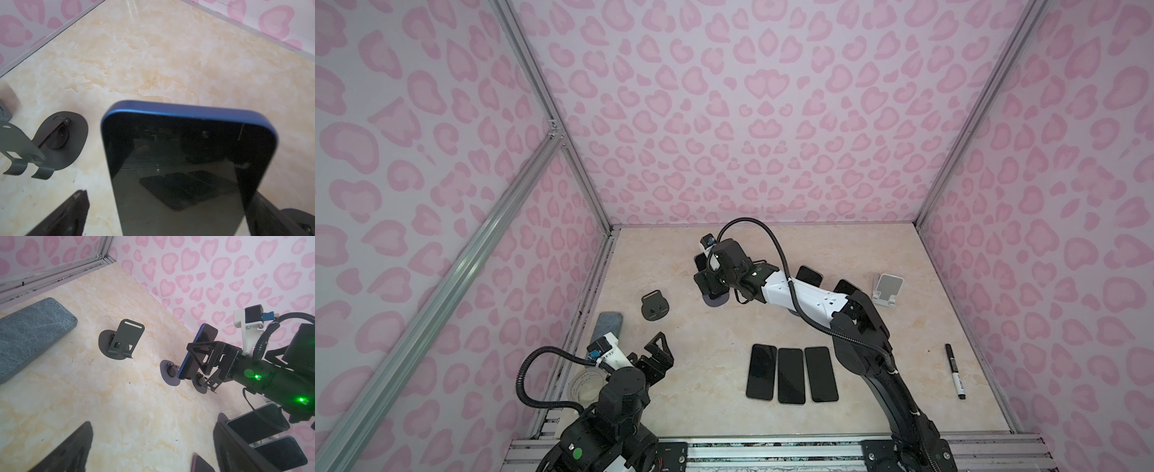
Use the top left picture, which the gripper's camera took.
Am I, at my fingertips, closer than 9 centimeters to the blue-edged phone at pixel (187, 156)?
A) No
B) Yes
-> B)
